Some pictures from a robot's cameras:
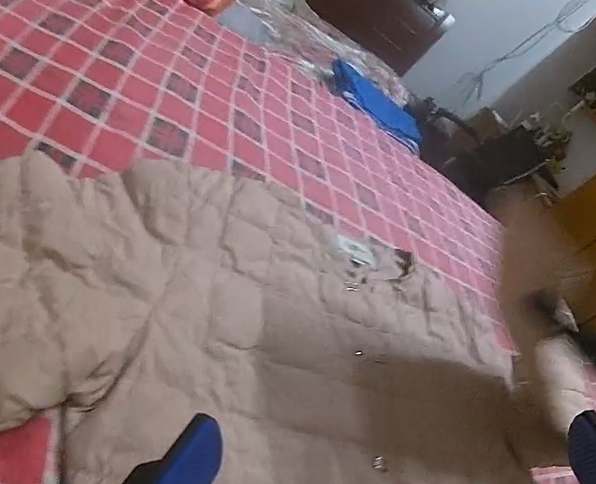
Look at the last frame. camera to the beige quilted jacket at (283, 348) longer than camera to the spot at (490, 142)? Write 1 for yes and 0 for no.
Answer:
0
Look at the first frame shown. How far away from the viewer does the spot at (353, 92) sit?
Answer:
197.9 cm
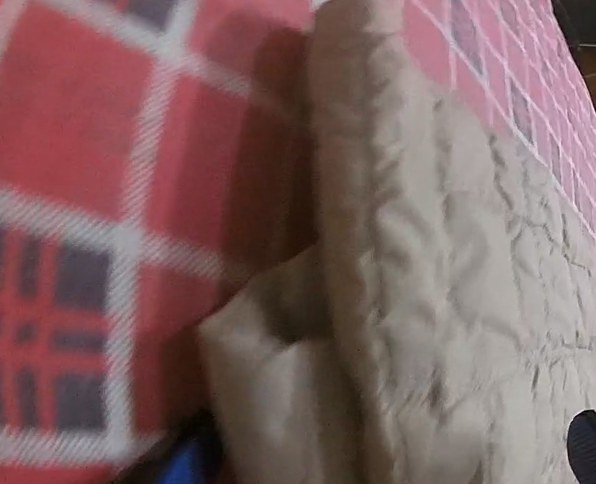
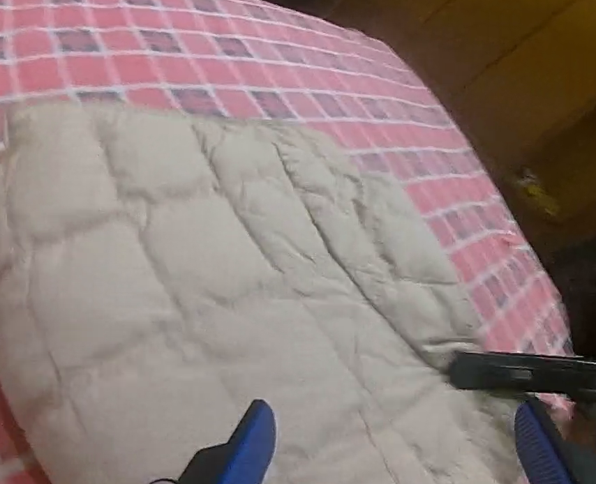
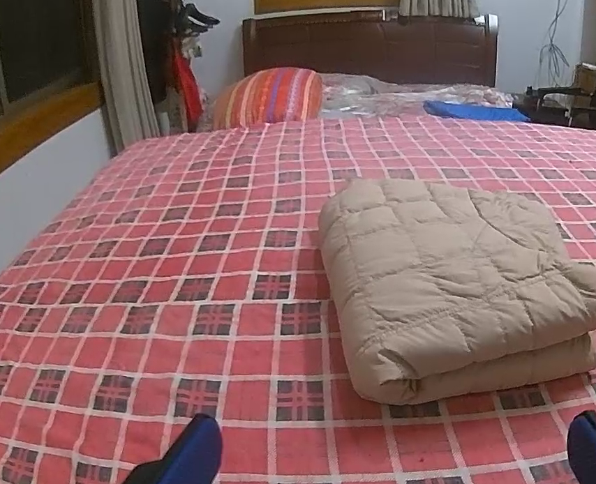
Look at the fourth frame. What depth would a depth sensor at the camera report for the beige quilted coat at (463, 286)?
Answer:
31.0 cm
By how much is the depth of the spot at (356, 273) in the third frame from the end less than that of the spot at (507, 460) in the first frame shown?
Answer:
32.1 cm
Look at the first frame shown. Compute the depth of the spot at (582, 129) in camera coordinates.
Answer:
298.5 cm
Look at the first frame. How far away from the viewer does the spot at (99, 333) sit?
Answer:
25.8 cm
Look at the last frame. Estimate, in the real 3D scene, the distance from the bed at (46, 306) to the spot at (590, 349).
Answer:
64.5 cm
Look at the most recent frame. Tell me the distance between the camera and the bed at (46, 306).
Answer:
52.0 cm
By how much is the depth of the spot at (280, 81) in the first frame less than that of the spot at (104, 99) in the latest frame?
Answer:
161.5 cm
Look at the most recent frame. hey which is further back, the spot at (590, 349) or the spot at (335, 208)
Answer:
the spot at (335, 208)
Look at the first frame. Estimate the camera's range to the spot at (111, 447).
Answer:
22.6 cm
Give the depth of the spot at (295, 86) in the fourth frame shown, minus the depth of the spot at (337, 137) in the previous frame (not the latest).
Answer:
142.3 cm
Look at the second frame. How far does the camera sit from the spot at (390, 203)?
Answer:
12.0 cm
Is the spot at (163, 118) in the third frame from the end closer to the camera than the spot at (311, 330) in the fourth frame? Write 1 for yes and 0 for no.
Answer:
1
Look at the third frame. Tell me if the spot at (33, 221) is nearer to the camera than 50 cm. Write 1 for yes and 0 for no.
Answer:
1
